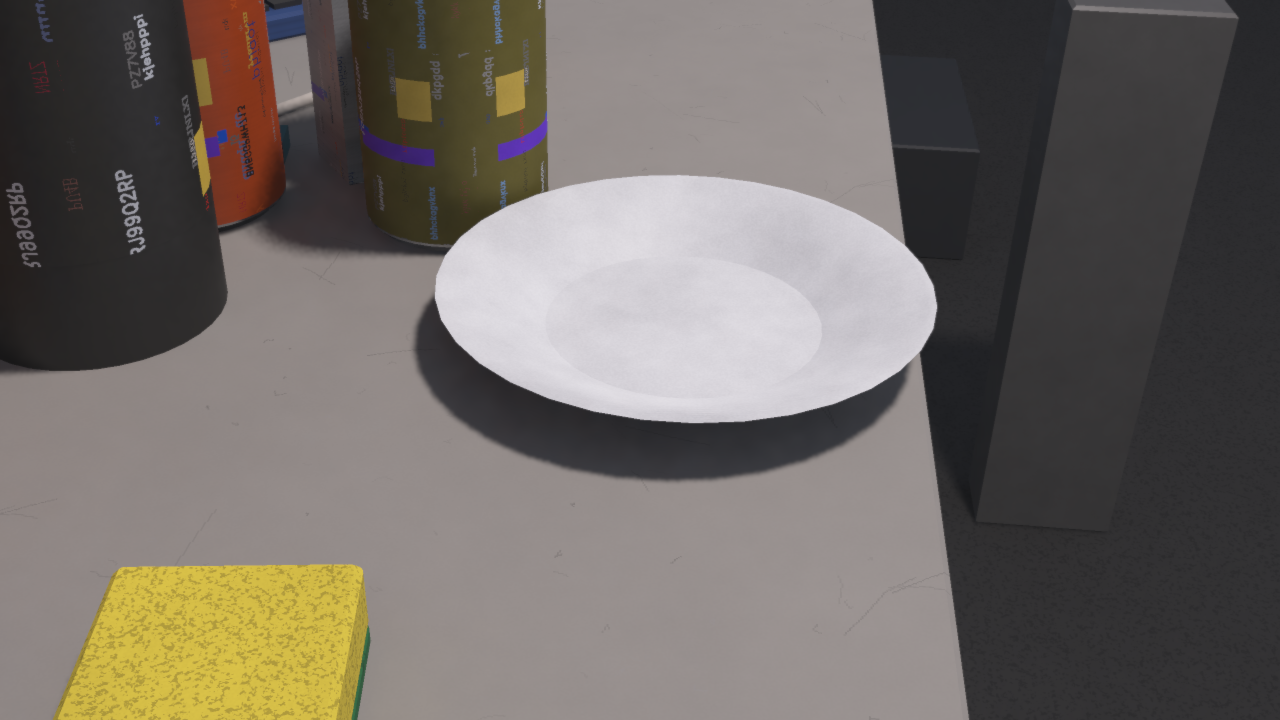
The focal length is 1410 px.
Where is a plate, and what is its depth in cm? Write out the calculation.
Location: (685, 299)
Endpoints: (436, 283), (935, 314)
Span in pixels = sqrt((935 - 436)^2 + (314 - 283)^2) = 500 px
Physical span ≈ 17.2 cm
Depth = focal length * physical span / span in pixels = 1410 * 17.2 / 500 = 48.5 cm
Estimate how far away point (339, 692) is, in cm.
32.1
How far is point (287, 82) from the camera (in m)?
0.700
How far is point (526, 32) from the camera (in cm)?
52.0
